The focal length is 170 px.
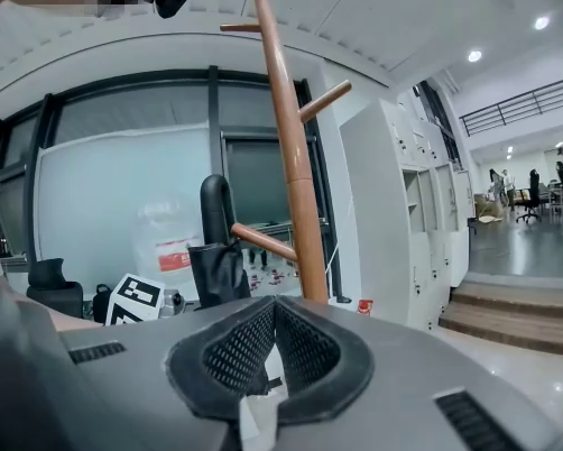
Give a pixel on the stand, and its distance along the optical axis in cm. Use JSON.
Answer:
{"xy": [291, 153], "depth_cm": 18.6}

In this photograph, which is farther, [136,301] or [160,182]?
[160,182]

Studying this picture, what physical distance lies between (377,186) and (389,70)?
211.6 centimetres

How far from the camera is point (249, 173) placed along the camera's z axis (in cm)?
133.2

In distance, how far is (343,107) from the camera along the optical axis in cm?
129.4

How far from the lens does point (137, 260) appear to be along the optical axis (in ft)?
1.703

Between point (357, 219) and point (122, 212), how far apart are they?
1.799 metres

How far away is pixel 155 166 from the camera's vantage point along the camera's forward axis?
3.485 feet

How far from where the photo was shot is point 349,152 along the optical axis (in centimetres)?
120.7

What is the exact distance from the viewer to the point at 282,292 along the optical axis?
4.532 feet

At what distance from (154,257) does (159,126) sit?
120.4cm

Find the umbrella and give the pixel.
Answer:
(212,236)

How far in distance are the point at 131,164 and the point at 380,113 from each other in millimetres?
1826

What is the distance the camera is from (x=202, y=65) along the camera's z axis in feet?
3.440

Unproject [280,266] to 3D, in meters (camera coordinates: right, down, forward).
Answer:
(-0.004, 0.336, 1.374)

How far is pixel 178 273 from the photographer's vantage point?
0.545 meters

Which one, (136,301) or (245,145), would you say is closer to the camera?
(136,301)

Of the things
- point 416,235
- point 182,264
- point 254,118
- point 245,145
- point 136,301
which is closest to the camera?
point 136,301

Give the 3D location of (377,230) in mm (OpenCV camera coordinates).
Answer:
(665, 42, 1096)
